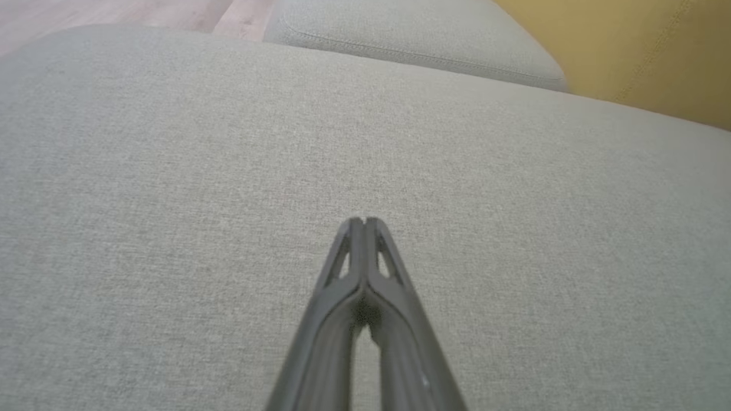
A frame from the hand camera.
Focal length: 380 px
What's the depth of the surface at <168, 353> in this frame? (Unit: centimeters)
16 centimeters
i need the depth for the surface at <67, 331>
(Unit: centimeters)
16 centimeters
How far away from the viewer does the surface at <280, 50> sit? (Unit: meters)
0.42 meters
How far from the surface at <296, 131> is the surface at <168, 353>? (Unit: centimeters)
18 centimeters
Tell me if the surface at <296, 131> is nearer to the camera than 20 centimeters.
nope
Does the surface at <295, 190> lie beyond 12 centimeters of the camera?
yep
